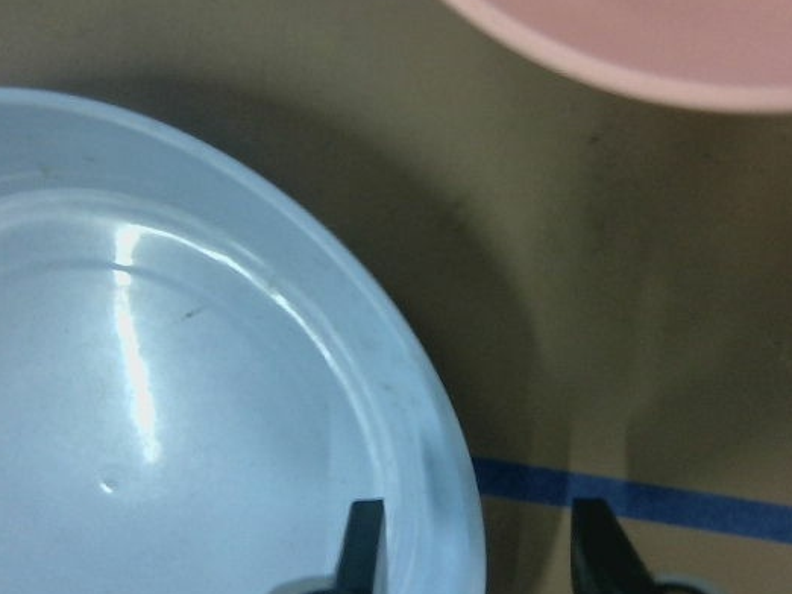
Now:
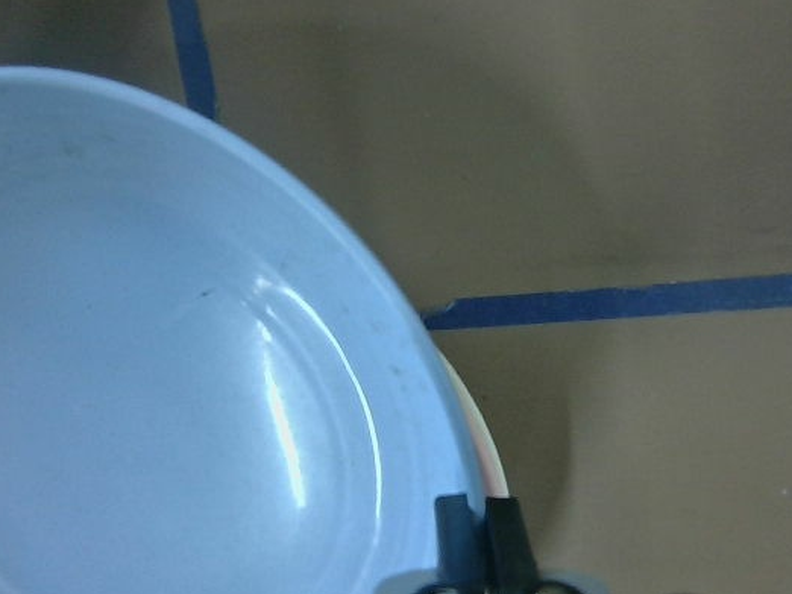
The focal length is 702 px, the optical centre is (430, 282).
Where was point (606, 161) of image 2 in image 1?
out of view
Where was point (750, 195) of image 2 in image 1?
out of view
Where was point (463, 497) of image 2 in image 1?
moved
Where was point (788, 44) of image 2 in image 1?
out of view
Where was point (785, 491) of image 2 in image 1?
out of view
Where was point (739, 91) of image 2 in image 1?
out of view
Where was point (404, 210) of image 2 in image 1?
out of view
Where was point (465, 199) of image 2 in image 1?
out of view
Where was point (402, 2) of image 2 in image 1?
out of view
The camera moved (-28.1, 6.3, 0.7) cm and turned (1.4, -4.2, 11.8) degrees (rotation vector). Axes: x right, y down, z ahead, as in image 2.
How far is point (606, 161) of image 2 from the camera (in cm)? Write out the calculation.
In image 1: out of view, so can't triangulate
Depth by eye: about 20.2 cm
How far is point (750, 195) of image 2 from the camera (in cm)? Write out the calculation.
In image 1: out of view, so can't triangulate
Depth by eye: about 19.8 cm
